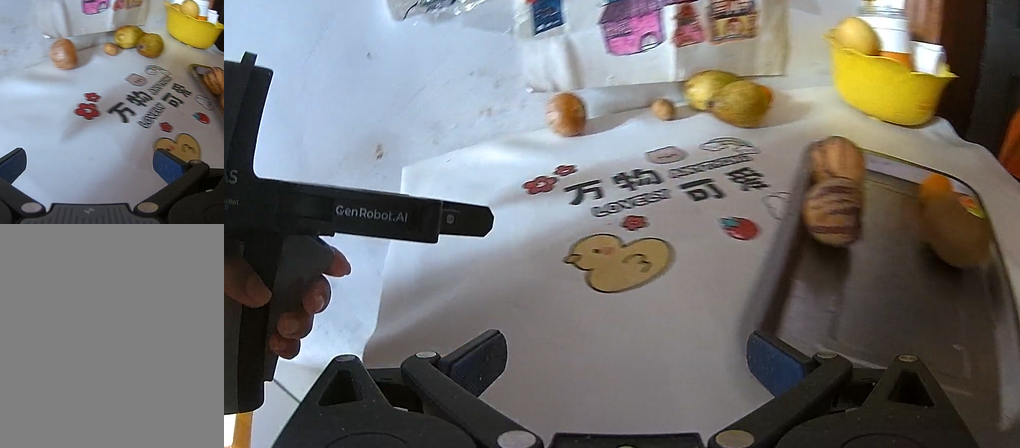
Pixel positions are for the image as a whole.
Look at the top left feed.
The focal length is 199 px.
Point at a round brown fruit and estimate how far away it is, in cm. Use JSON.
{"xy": [63, 53], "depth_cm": 29.4}
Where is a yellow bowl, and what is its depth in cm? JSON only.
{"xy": [192, 31], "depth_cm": 47.7}
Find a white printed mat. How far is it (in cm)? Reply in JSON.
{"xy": [24, 119], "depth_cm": 22.2}
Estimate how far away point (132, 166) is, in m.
0.19
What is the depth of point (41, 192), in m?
0.16
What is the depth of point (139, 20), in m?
0.50
